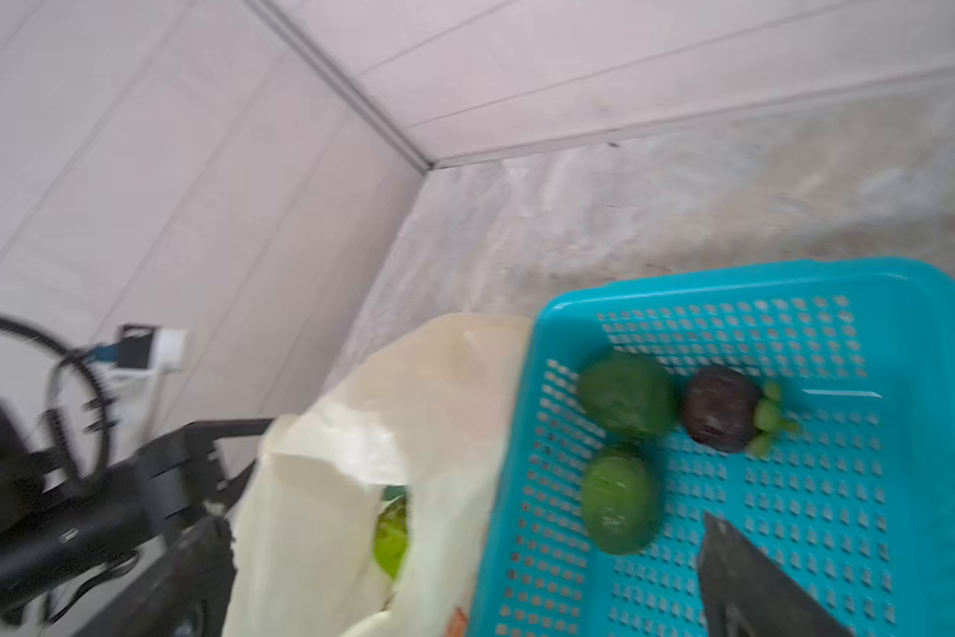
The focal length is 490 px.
The off-center distance of the dark green oval fruit at pixel 626,383 from the gripper centerline is 118 mm to the right.
The side of the gripper that the teal basket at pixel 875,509 is on is the right.
Projected onto the approach axis, the distance from the fingertips to the dark green oval fruit at pixel 626,383 comes to 235 mm.
Along the tool axis, the teal basket sits beyond the tool tip by 143 mm.
